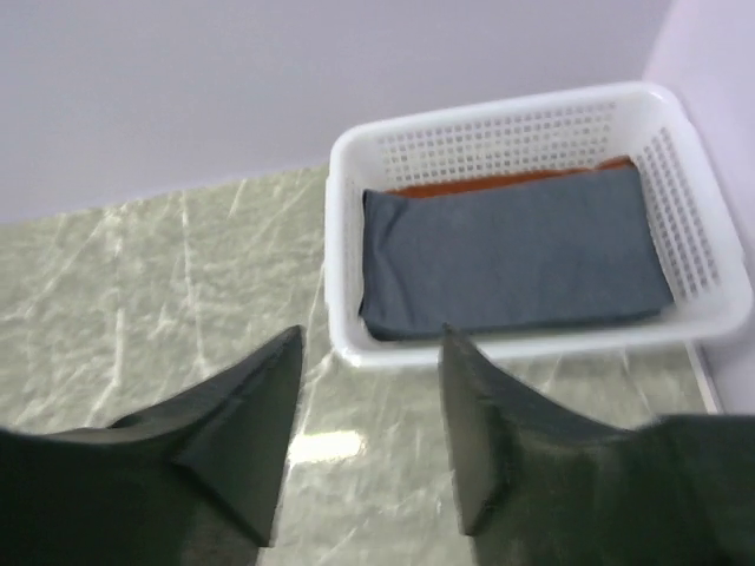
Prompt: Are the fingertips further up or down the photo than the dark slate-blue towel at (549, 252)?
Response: The fingertips are further down in the photo.

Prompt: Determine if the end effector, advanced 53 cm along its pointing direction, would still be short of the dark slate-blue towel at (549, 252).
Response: No

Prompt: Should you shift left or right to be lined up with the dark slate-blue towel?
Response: It's right for the dark slate-blue towel.

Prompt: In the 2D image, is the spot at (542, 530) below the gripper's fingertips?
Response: Yes.

